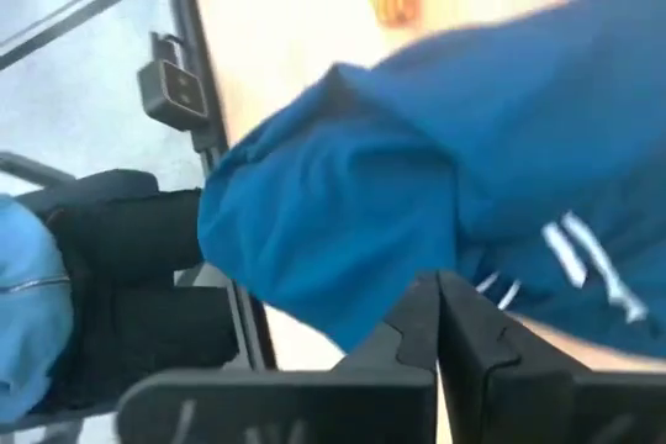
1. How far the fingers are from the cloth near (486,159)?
76mm
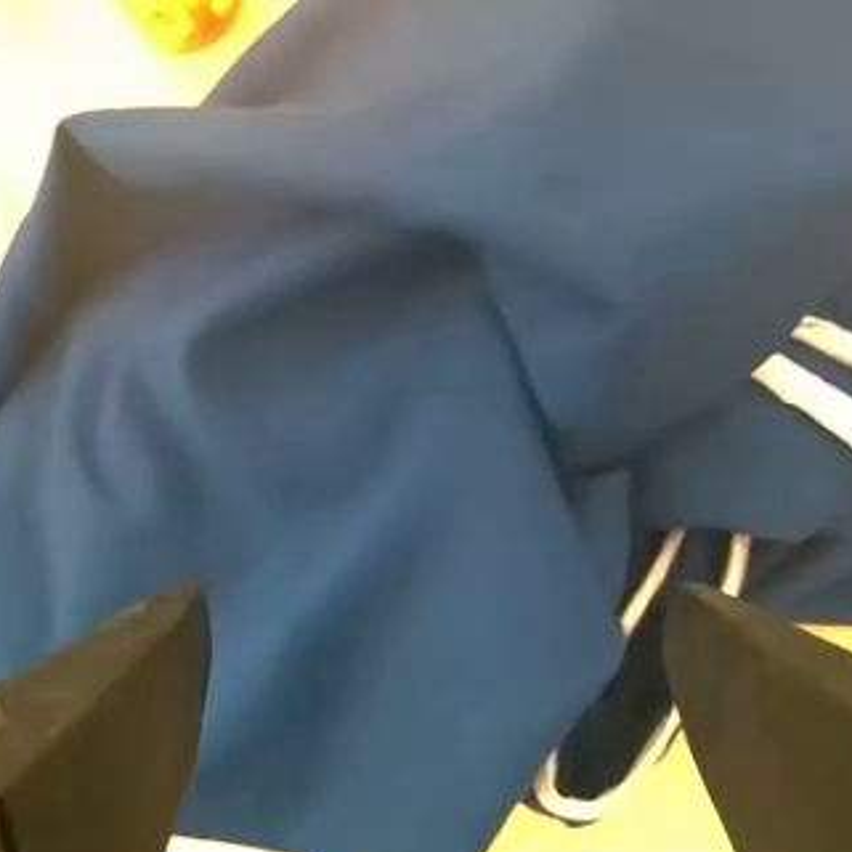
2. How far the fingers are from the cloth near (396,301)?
57mm
